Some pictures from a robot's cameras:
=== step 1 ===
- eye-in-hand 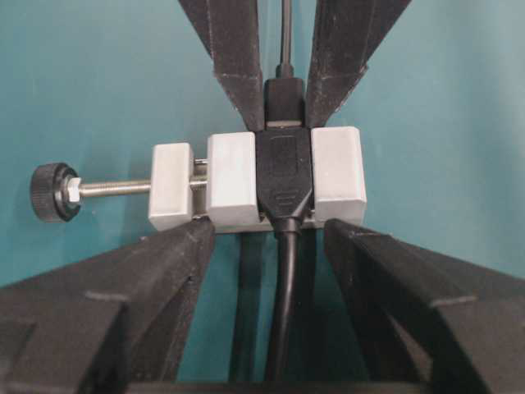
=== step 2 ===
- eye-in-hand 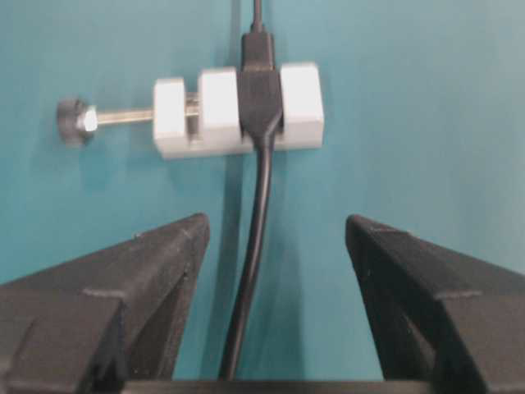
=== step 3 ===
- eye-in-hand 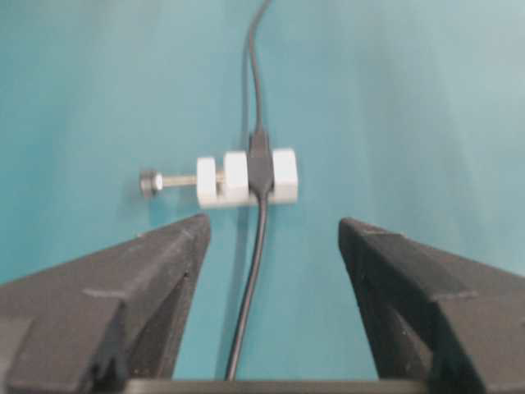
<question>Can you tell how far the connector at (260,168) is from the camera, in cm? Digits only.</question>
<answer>33.9</answer>
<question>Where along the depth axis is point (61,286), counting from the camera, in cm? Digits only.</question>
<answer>8.4</answer>
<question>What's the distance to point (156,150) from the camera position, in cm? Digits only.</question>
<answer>38.7</answer>
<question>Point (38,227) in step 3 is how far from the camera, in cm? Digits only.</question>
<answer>35.6</answer>
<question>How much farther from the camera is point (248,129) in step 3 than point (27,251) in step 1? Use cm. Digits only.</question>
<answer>21.5</answer>
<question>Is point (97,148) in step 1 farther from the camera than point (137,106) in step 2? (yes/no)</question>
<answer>no</answer>
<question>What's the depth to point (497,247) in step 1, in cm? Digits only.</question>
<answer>16.1</answer>
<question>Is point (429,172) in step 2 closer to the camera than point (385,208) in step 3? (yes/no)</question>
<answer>yes</answer>
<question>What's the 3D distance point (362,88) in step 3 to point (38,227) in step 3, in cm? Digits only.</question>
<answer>26.3</answer>
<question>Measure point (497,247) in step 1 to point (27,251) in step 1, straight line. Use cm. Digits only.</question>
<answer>15.5</answer>
